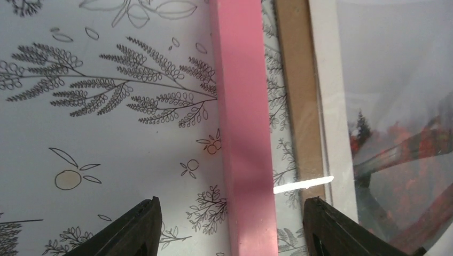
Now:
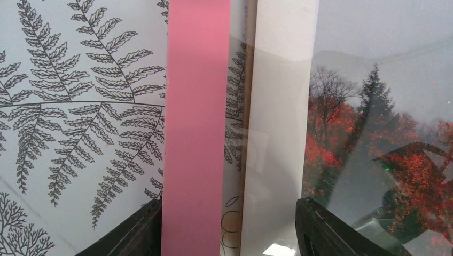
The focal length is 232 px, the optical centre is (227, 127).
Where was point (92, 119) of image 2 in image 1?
out of view
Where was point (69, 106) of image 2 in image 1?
out of view
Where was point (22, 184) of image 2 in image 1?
out of view
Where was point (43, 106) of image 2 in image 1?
out of view
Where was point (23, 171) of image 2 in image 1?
out of view
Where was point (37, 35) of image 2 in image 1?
out of view
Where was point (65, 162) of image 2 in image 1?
out of view
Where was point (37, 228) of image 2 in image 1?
out of view
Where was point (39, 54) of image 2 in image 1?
out of view
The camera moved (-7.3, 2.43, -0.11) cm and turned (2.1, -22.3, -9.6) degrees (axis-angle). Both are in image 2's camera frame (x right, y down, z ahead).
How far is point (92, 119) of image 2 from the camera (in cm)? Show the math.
Same point in image 1: out of view, so can't triangulate
Depth ≈ 9.4 cm
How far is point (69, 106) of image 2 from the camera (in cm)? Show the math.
Same point in image 1: out of view, so can't triangulate
Depth ≈ 9.2 cm
